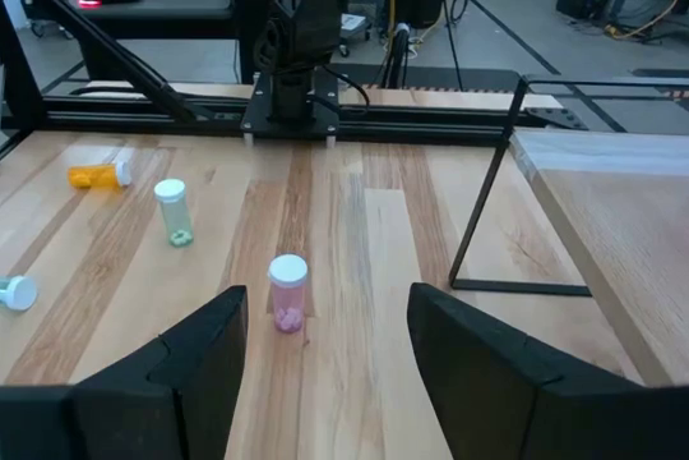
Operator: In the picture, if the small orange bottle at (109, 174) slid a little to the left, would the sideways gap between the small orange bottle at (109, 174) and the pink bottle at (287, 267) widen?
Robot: yes
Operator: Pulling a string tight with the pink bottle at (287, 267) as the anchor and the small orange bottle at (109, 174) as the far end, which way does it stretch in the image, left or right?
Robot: left
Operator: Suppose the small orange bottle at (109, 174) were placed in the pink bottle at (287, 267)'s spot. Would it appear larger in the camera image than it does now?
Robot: yes
